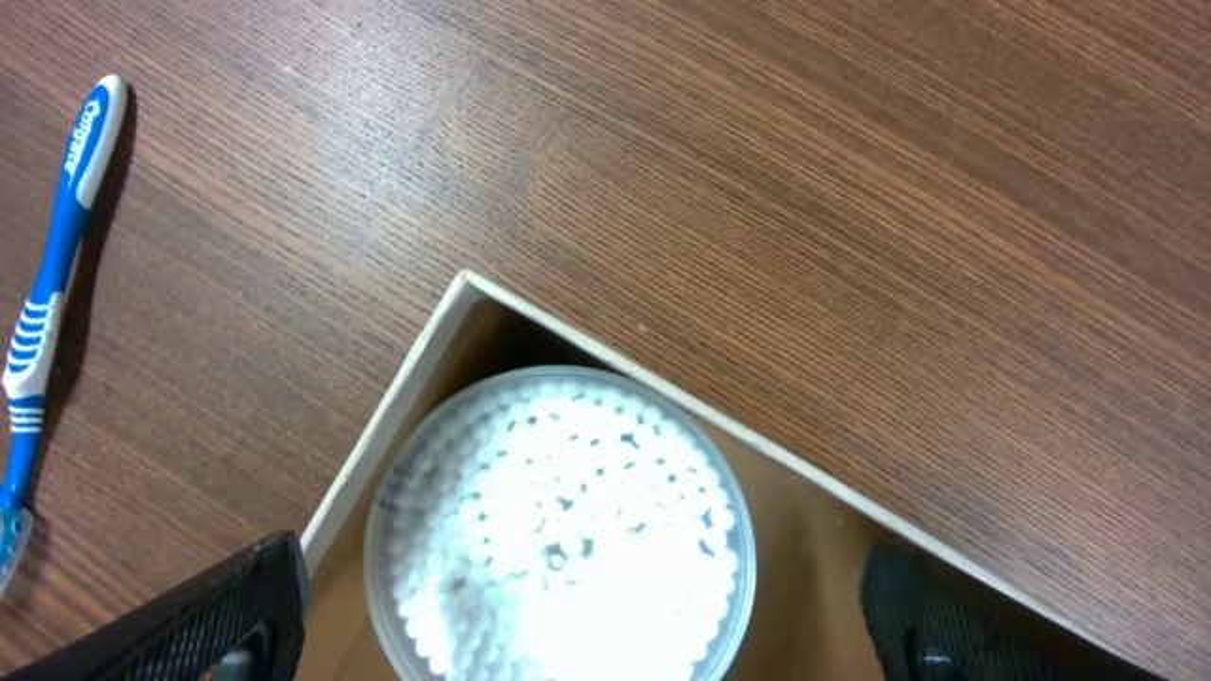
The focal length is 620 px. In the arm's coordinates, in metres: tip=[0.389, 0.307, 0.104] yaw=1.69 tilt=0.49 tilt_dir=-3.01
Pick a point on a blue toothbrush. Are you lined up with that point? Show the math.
Blue toothbrush: at (99, 122)
Spot straight below the gripper: (600, 514)
Error right in the picture ≈ -0.177 m
Error up in the picture ≈ 0.115 m
Picture right, in the arm's axes = (cos(yaw), sin(yaw)) = (cos(1.69), sin(1.69)) = (-0.119, 0.993)
Picture up, in the arm's axes = (-sin(yaw), cos(yaw)) = (-0.993, -0.119)
Move = error right × picture right + error up × picture up = -0.177 × (-0.119, 0.993) + 0.115 × (-0.993, -0.119) = (-0.093, -0.189) m
Target = tip + move = (0.389, 0.307) + (-0.093, -0.189) = (0.296, 0.118) m
Length of the move = √((-0.093)² + (-0.189)²) = 0.211 m
Lined up (within 0.02 m)? 0.211 ≥ 0.02, so no
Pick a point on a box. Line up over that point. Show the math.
Box: at (814, 623)
Spot straight below the gripper: (600, 514)
Error right in the picture ≈ 0.070 m
Error up in the picture ≈ -0.052 m
Picture right, in the arm's axes = (cos(yaw), sin(yaw)) = (cos(1.69), sin(1.69)) = (-0.119, 0.993)
Picture up, in the arm's axes = (-sin(yaw), cos(yaw)) = (-0.993, -0.119)
Move = error right × picture right + error up × picture up = 0.070 × (-0.119, 0.993) + (-0.052) × (-0.993, -0.119) = (0.043, 0.076) m
Target = tip + move = (0.389, 0.307) + (0.043, 0.076) = (0.432, 0.383) m
Length of the move = √(0.043² + 0.076²) = 0.087 m
Lined up to begin with (within 0.02 m)? 0.087 ≥ 0.02, so no
